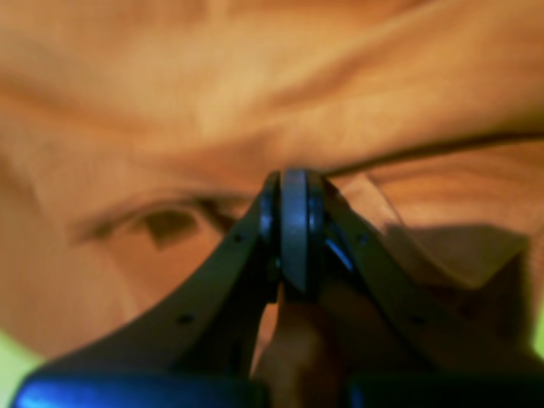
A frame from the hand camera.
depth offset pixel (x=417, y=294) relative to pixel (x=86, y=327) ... -7.6 cm
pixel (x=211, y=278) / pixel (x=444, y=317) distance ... 4.8 cm
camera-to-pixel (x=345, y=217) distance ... 9.0 cm
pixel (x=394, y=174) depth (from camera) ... 10.7 cm
